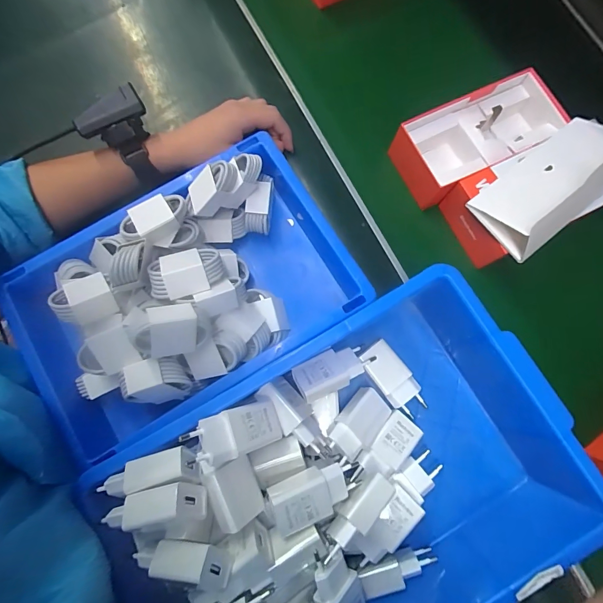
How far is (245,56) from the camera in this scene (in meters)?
0.47

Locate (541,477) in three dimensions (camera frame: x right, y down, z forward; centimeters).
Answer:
(22.6, 16.6, 33.9)

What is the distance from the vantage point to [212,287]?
0.32 meters

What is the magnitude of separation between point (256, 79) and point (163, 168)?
184 millimetres

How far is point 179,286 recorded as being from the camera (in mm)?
311

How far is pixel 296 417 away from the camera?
31.2 centimetres

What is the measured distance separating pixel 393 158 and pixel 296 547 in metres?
0.41

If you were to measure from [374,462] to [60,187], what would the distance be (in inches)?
16.88

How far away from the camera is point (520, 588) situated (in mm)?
264

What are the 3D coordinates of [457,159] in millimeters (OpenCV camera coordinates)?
(183, -166, 421)

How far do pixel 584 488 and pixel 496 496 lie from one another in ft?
0.28

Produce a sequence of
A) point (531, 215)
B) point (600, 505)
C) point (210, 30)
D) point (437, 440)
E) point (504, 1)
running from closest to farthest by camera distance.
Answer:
point (600, 505) < point (531, 215) < point (437, 440) < point (210, 30) < point (504, 1)

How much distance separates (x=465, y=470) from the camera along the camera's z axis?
36.3cm

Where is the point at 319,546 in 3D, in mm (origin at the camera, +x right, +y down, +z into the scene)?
(15, 196, 286)

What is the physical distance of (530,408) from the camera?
30.1 cm

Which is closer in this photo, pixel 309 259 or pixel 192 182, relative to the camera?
pixel 192 182

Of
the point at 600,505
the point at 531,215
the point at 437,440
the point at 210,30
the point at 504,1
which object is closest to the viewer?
the point at 600,505

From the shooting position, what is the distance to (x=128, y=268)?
1.017 feet

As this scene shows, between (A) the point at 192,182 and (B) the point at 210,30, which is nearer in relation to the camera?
(A) the point at 192,182

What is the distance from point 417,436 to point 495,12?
112.5 centimetres

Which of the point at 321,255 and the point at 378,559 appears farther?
the point at 321,255

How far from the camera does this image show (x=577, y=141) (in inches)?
14.82

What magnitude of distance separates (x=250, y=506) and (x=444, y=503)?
0.20 meters
